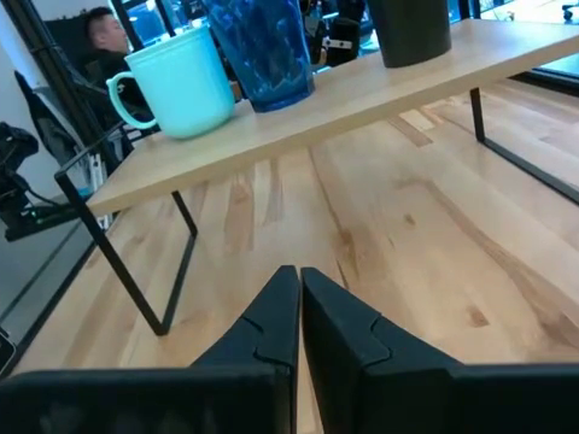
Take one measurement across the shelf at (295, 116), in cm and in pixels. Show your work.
Actual size ~ 39.3 cm
Opposite edges: (102, 185), (557, 24)
Size in pixels = sqrt((557 - 102)**2 + (185 - 24)**2) = 483 px
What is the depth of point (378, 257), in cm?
36.8
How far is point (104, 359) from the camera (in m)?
0.380
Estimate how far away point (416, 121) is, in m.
0.624
